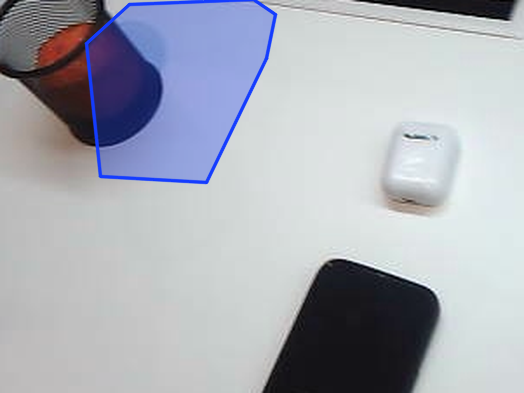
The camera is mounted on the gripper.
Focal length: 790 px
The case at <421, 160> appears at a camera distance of 49.5cm.
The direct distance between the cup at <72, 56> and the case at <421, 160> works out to 24.5cm.
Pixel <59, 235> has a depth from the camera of 59.8cm.
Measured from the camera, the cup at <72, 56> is 54.4cm away.
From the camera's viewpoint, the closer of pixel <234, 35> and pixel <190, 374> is pixel <190, 374>.
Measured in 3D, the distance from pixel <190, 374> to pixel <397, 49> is 27.0cm.
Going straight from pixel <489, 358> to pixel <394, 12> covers 27.4cm.
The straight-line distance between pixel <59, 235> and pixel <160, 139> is 10.1cm.
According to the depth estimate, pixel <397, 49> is 57.0cm from the camera.
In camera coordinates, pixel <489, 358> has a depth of 44.3cm.
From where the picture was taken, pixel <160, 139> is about 60.9cm away.
